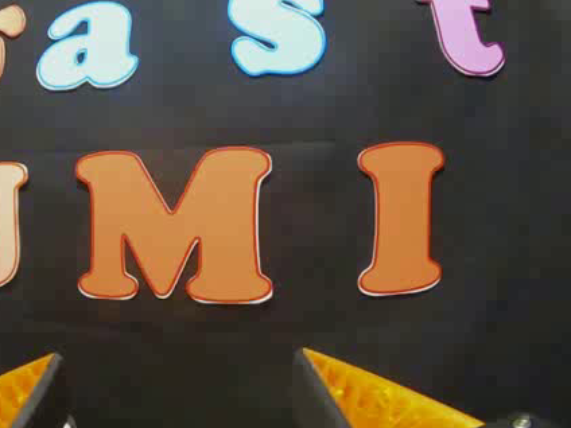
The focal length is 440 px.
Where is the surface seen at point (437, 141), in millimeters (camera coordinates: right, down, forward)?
(273, -137, 744)

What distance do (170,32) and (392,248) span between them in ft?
1.98

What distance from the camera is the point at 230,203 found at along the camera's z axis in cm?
74.2

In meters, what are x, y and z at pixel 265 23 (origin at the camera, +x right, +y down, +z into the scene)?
(-0.020, -0.395, 0.739)

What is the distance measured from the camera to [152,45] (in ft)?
2.45

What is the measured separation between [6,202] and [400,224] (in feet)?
2.48

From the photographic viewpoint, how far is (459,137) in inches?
29.27

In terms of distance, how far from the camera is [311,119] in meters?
0.74

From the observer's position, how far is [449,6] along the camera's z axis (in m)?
0.73

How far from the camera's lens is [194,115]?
746 mm

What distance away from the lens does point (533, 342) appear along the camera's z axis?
75.8 centimetres

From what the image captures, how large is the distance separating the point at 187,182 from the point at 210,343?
0.33 meters

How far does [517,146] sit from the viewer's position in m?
0.74

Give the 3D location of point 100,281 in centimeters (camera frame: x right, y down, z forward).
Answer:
(-33.2, 15.0, 75.3)

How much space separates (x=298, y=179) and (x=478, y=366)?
1.803ft

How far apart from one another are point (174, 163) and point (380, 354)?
542mm

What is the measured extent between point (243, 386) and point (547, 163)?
0.74 meters

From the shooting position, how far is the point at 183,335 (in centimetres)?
75.7
